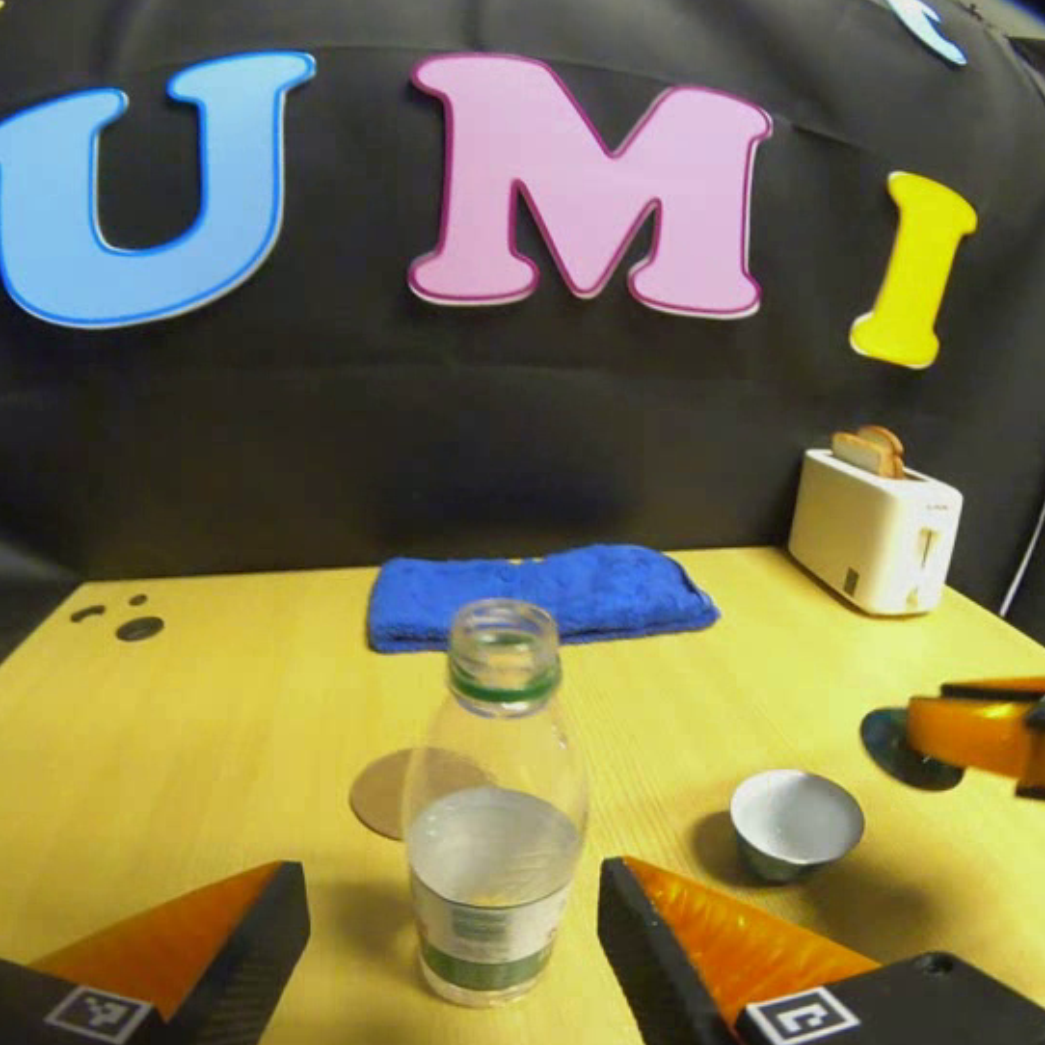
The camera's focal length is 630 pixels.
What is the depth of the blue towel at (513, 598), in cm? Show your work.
True size: about 32.2 cm
Edges: (369, 609), (696, 586)
Size in pixels = sqrt((696 - 369)^2 + (609 - 586)^2) = 328 px
Depth = focal length * true size / size in pixels = 630 * 32.2 / 328 = 61.8 cm
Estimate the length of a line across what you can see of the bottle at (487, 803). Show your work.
True size: about 5.4 cm
Edges: (401, 803), (587, 803)
Size in pixels = 587 - 401 = 186 px
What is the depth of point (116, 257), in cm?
41.0
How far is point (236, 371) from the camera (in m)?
0.52
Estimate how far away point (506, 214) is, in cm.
46.1
